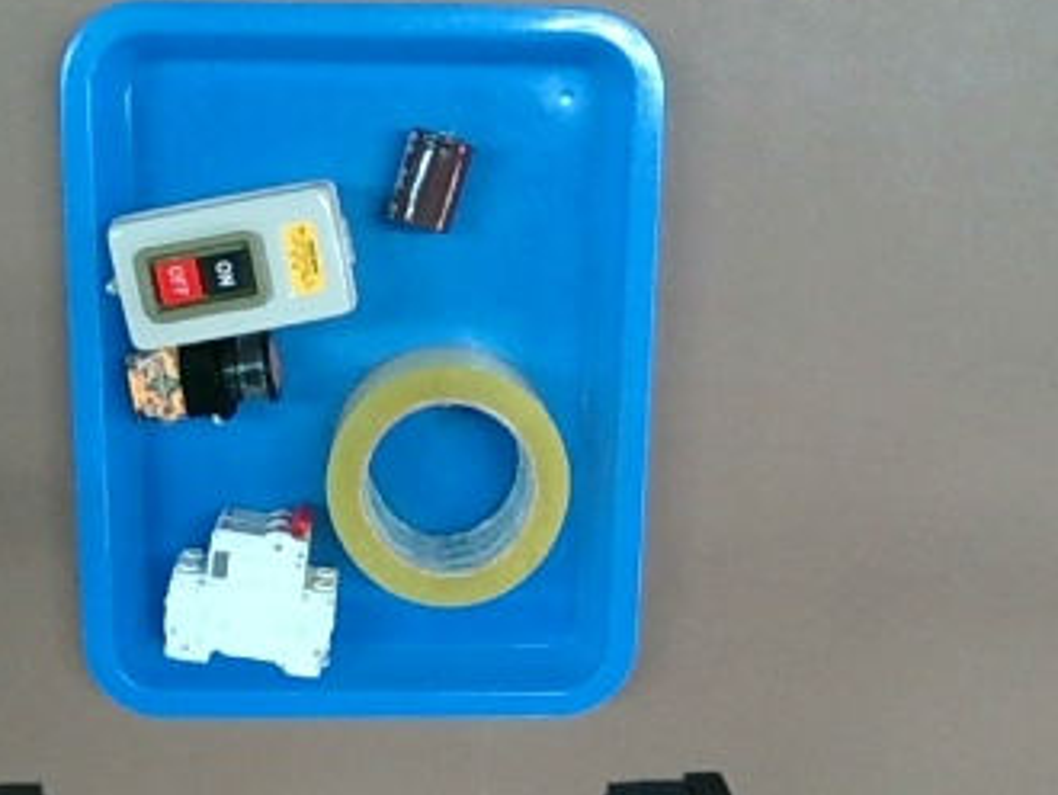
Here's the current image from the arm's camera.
> Seen from behind a backlit sign showing this photo, does the tape at column 482, row 562 appear to the left or right of the yellow label at column 306, row 258?
left
> In the image, which direction should the tape at column 482, row 562 be nudged to increase its distance from the yellow label at column 306, row 258, right or left?
right
> Suppose the length of the blue tray at column 190, row 104 minus the length of the tape at column 482, row 562 came out below zero. Must something have gone wrong?
yes
> Taking max over x of the image's centre point and the blue tray at column 190, row 104, which would be picked, the object or the centre?
the centre
> At the same distance, could all of the tape at column 482, row 562 be captured in a frame sized to just contain the blue tray at column 190, row 104?
yes
